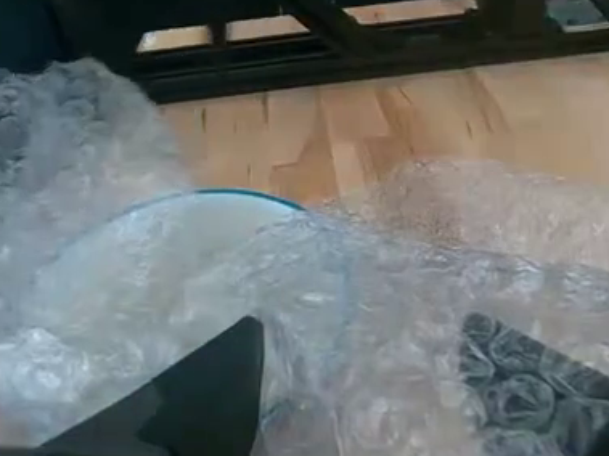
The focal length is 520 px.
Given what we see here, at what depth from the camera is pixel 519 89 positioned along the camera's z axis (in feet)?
1.356

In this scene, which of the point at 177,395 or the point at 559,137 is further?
the point at 559,137

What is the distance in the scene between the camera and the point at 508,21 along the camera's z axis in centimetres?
44.2

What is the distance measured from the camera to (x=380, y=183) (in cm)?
33.6

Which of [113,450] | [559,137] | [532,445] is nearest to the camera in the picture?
[113,450]

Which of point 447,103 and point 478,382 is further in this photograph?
point 447,103

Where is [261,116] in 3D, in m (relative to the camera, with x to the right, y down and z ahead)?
(-0.035, -0.090, 0.425)

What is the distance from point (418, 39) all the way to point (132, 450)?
0.462m

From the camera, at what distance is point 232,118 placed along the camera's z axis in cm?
42.8

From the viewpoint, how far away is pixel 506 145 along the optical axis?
35.4 cm

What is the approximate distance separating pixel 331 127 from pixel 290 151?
4.3cm

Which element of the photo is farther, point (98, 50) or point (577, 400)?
point (98, 50)

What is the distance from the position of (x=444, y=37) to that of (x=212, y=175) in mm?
244

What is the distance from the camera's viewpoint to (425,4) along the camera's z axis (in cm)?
58.0

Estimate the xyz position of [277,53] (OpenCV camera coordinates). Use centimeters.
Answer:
(-2.4, -15.6, 47.1)

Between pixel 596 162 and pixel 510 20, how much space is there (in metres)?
0.176

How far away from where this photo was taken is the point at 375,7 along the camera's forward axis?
59.2 centimetres

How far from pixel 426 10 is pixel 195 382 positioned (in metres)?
0.579

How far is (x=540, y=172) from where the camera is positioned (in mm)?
328

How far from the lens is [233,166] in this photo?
0.372 metres

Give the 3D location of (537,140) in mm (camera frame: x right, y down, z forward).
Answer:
(159, -60, 355)

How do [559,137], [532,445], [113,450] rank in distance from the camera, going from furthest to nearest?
[559,137], [532,445], [113,450]
